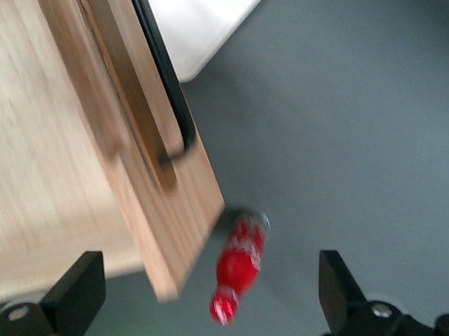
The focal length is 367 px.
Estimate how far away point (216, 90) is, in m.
0.509
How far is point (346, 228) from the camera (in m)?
0.520
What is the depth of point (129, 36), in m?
0.212
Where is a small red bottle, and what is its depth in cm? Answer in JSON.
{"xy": [241, 260], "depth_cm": 43.4}
